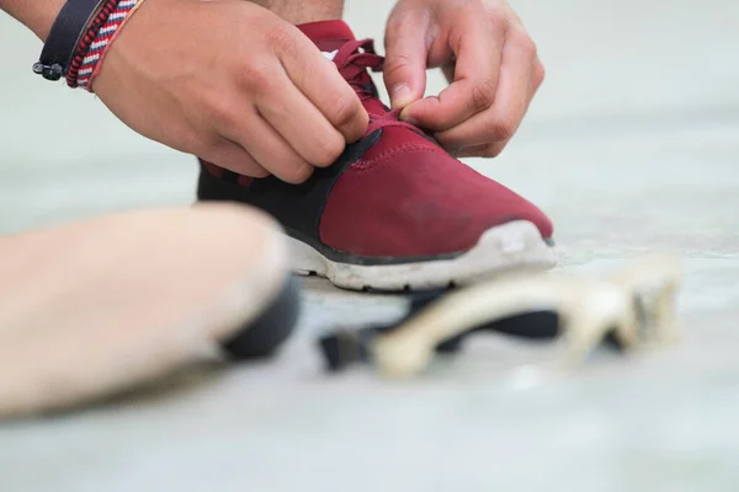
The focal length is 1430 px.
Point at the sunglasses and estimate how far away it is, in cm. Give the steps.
Location: (524, 316)
Endpoints: (319, 346), (676, 292)
Apparent size = sqrt((676 - 319)**2 + (346 - 292)**2) = 361 px
Real size ~ 15.9 cm
Distance = focal length * real size / apparent size = 1430 * 15.9 / 361 = 63.0 cm
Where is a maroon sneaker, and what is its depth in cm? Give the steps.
Location: (391, 201)
Endpoints: (201, 161), (551, 265)
Apparent size = sqrt((551 - 201)**2 + (265 - 161)**2) = 365 px
Real size ~ 21.0 cm
Distance = focal length * real size / apparent size = 1430 * 21.0 / 365 = 82.3 cm
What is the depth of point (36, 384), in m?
0.592
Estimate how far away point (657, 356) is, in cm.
64.3
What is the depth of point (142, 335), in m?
0.587
